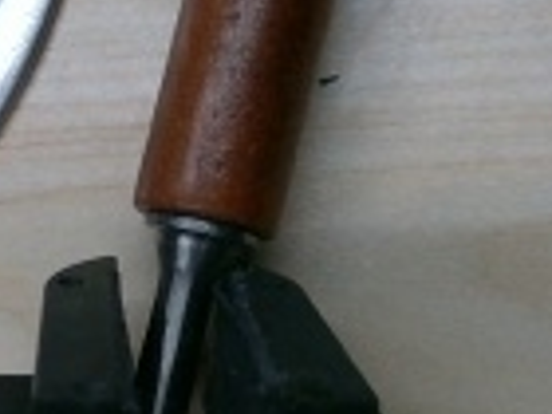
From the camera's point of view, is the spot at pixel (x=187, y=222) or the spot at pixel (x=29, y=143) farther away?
the spot at pixel (x=29, y=143)
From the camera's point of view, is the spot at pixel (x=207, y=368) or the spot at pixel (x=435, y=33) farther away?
the spot at pixel (x=435, y=33)
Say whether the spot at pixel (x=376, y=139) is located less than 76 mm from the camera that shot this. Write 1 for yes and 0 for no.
0
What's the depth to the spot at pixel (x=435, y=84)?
about 117 mm
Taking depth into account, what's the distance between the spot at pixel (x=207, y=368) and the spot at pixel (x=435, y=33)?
about 55 mm
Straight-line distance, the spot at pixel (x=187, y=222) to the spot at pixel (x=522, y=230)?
about 47 mm
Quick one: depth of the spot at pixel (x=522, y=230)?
about 114 mm
